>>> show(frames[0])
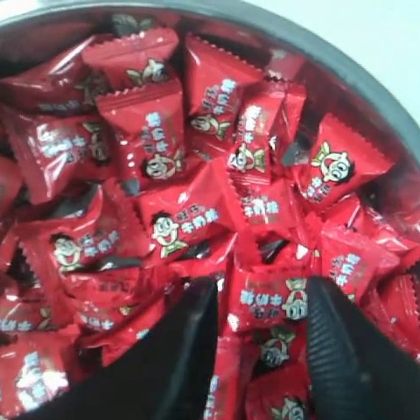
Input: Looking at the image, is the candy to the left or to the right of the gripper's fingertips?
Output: left
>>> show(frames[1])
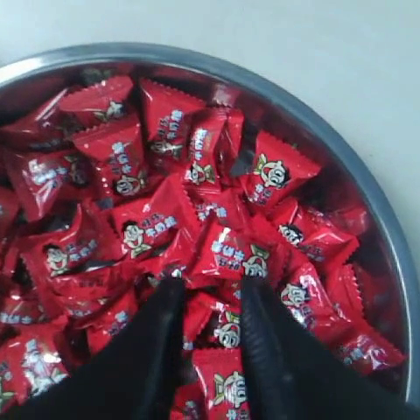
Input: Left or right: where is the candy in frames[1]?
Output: right
